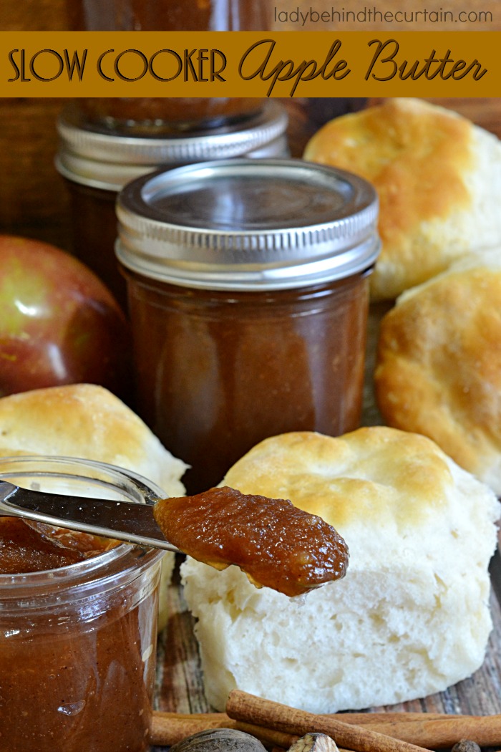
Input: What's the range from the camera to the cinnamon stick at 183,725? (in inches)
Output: approximately 12.4 inches
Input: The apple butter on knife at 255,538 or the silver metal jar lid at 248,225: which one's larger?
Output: the silver metal jar lid
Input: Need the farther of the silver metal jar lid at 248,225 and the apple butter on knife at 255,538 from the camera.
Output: the silver metal jar lid
